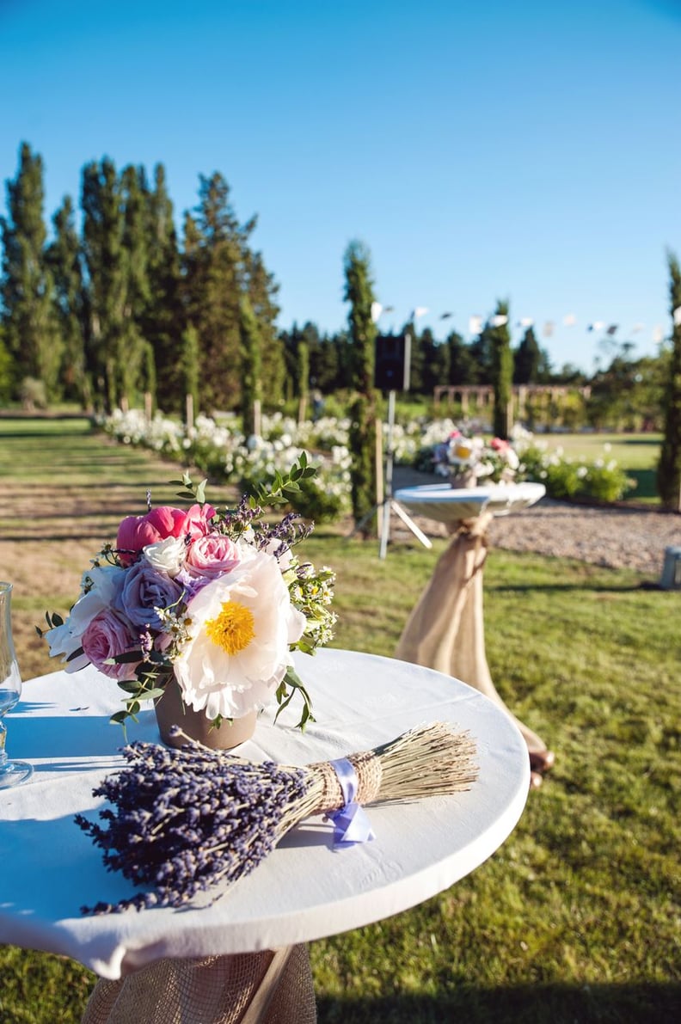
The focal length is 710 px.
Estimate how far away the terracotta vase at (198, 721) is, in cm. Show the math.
Endpoints: (155, 702), (250, 738)
Real span: about 18.8 cm
Apparent span = sqrt((250 - 155)^2 + (738 - 702)^2) = 102 px
Depth = focal length * real span / apparent span = 710 * 18.8 / 102 = 130.9 cm
